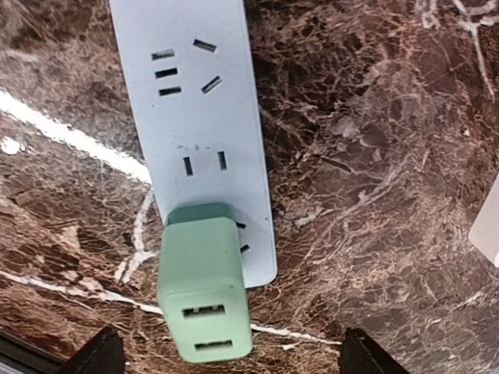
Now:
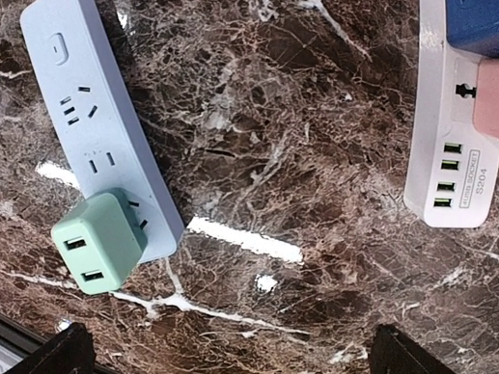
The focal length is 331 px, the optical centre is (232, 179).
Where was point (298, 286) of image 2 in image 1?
[356, 304]
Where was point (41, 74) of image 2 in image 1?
[122, 0]
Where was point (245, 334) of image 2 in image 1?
[285, 347]
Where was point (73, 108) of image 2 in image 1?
[176, 71]
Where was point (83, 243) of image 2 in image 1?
[220, 309]
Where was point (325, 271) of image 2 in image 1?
[385, 291]
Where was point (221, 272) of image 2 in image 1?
[287, 290]
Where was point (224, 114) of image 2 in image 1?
[356, 121]
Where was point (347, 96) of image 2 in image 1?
[466, 132]
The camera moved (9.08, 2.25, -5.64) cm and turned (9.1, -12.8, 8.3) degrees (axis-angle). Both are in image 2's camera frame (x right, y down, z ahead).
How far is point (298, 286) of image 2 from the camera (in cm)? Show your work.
Match in image 1: (356, 304)
Lens distortion: too large to triangulate
Estimated depth ≈ 21.6 cm
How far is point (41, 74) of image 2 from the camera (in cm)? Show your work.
Match in image 1: (122, 0)
Lens distortion: too large to triangulate
Estimated depth ≈ 16.5 cm
